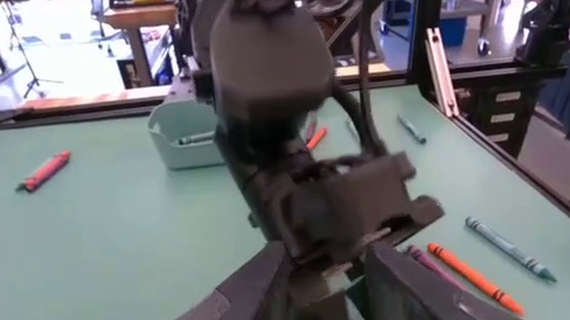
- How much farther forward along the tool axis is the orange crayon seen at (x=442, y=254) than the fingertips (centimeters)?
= 20
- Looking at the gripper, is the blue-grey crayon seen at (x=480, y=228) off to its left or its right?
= right
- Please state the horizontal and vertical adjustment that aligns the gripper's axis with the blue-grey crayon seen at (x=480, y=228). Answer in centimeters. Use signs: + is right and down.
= [17, 9]
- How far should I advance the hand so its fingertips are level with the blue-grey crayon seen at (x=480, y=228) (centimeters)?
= 23
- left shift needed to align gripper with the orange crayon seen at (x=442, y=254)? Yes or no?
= no
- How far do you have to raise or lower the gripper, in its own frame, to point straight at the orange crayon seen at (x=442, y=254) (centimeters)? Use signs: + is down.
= 10
